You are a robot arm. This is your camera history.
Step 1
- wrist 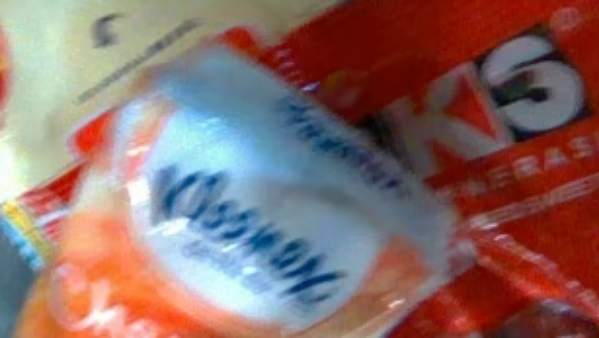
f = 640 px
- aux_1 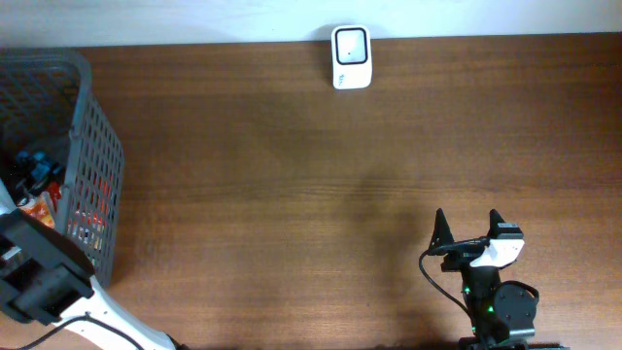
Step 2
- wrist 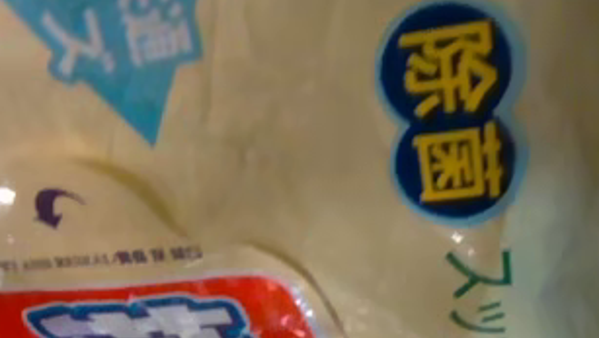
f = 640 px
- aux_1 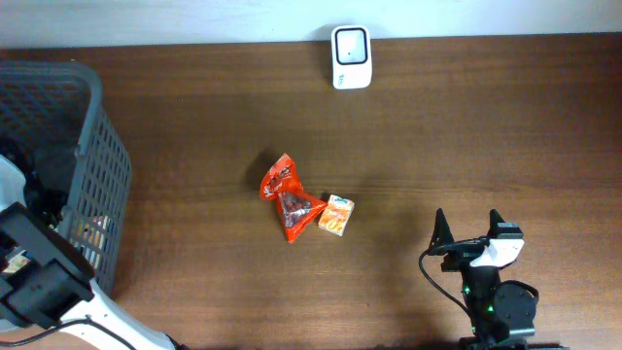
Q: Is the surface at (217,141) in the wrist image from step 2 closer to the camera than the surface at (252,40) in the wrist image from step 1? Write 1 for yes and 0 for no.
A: 1
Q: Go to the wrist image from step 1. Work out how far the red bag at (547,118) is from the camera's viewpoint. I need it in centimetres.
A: About 11.1 centimeters
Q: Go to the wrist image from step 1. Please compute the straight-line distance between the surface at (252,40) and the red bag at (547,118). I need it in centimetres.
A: About 5.5 centimeters
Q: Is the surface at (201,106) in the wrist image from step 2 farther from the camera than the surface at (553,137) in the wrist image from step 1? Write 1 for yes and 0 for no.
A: 0
